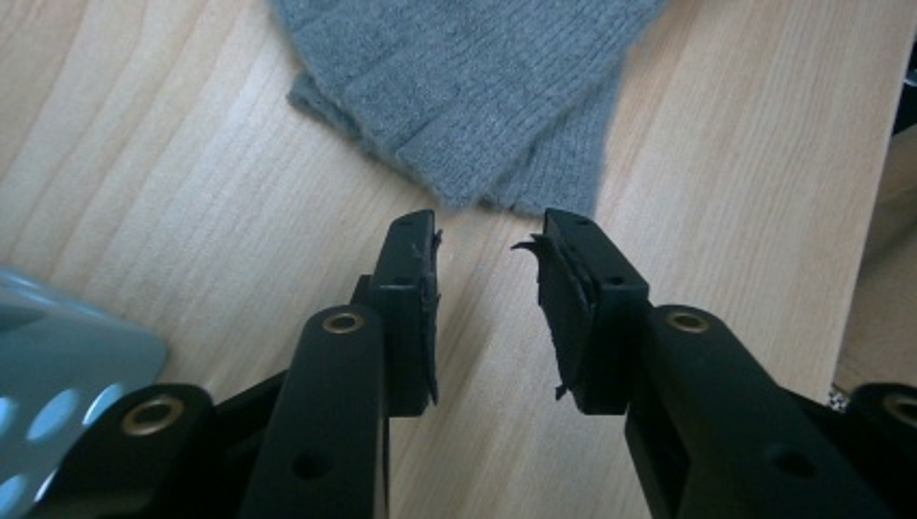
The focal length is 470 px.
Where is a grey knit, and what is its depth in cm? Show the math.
Position in the image: (466, 87)
Edge pixels: (299, 107), (610, 107)
Apparent size = 610 - 299 = 311 px
Physical size ~ 9.7 cm
Depth = focal length * physical size / apparent size = 470 * 9.7 / 311 = 14.7 cm
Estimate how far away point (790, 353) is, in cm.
14.4
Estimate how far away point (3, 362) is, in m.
0.064
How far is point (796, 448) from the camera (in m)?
0.052
